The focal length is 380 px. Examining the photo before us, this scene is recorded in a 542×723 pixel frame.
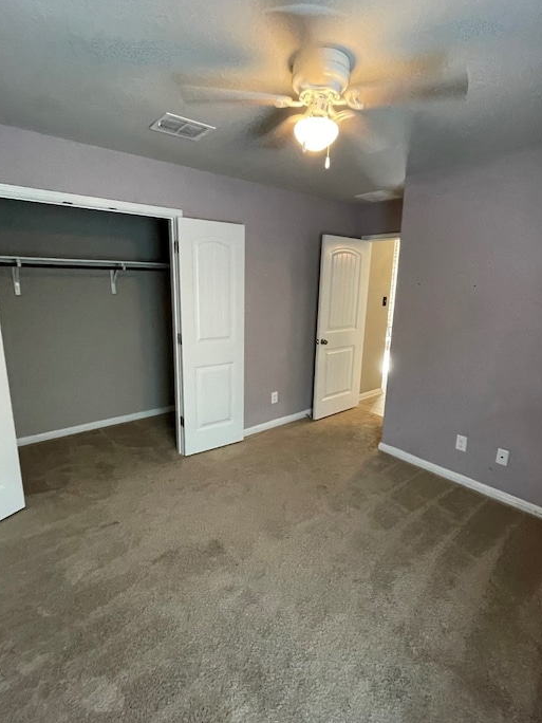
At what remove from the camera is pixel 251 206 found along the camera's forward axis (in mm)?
3340

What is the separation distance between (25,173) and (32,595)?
7.78ft

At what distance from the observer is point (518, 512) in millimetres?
2635

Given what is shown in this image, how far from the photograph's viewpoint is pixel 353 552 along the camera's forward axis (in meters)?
2.24

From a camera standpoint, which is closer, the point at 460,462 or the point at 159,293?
the point at 460,462

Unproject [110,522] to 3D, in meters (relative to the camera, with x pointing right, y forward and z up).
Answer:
(-1.04, 2.47, -1.04)

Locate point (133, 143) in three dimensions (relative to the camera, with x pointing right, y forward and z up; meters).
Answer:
(-0.88, 2.42, 1.41)

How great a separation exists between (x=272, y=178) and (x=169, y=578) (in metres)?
2.96

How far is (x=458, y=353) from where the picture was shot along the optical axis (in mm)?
2879

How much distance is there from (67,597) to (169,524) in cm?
67

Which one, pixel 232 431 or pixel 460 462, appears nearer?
pixel 460 462

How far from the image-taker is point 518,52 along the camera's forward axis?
1.34 meters

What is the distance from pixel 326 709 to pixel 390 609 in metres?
0.58

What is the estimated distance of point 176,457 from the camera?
3.35 meters

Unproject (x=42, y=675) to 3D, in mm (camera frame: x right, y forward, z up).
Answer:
(-919, 1551, -1267)

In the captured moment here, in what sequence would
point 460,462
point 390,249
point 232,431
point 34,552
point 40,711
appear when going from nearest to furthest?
point 40,711 < point 34,552 < point 460,462 < point 232,431 < point 390,249

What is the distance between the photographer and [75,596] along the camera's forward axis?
6.28 feet

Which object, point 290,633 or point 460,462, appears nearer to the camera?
point 290,633

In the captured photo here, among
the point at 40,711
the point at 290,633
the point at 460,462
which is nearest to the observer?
the point at 40,711

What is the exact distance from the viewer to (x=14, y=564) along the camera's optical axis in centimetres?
211

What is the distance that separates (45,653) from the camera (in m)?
1.64

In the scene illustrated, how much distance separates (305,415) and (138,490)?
2.06 meters

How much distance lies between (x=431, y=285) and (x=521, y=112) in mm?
1300
